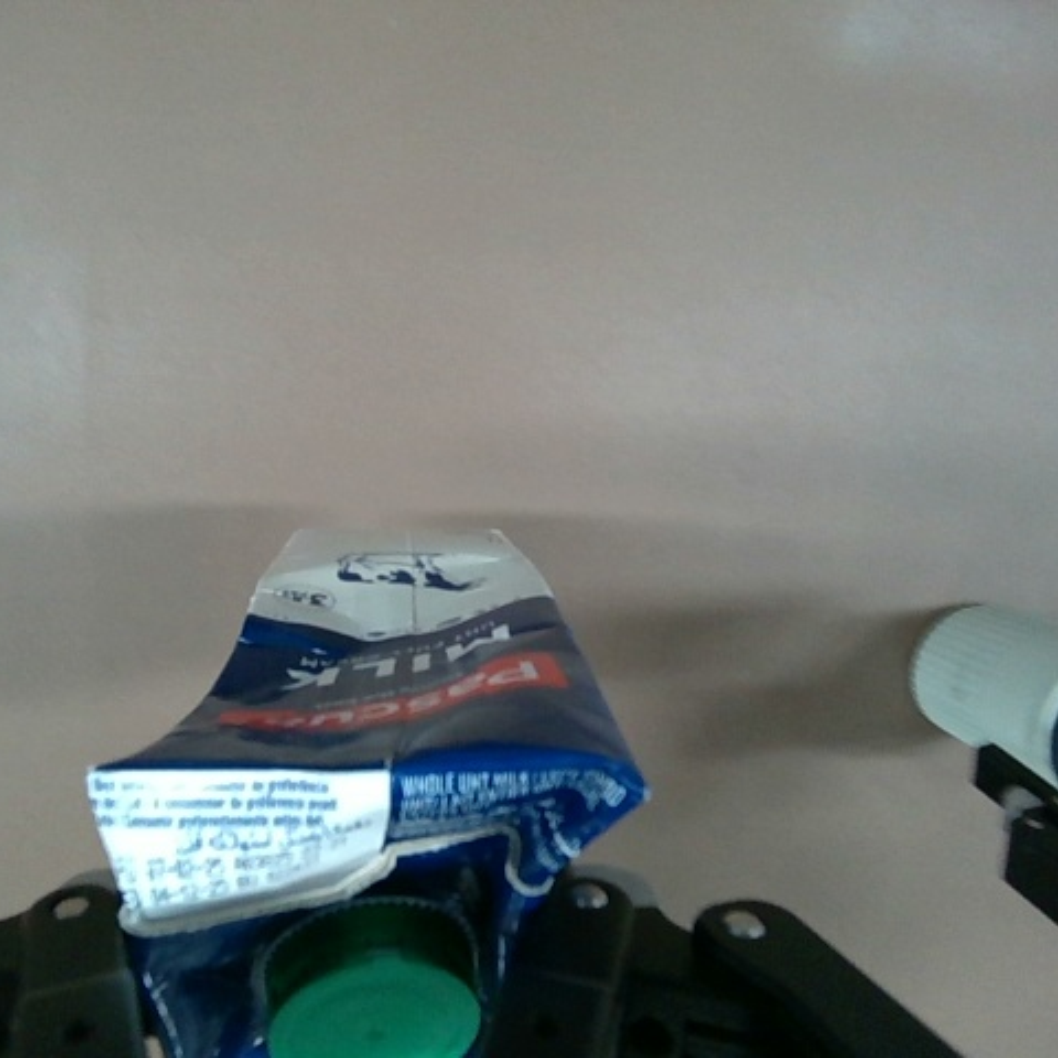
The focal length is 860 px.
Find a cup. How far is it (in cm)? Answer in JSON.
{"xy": [1023, 677], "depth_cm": 39.3}
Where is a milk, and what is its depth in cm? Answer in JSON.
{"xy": [413, 697], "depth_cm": 13.4}
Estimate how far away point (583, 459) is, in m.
0.425
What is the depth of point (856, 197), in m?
0.419
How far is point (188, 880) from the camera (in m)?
0.106
